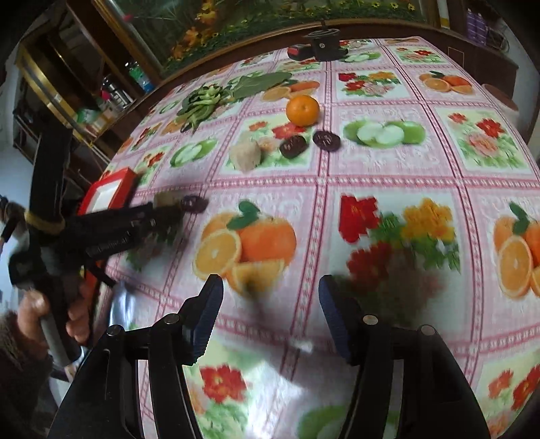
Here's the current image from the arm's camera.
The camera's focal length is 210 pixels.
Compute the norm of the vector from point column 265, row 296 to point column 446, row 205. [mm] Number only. 148
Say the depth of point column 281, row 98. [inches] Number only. 9.9
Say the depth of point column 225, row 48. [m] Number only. 0.836
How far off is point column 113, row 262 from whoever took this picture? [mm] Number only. 221
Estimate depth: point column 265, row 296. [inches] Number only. 5.3
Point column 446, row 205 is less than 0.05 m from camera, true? No.
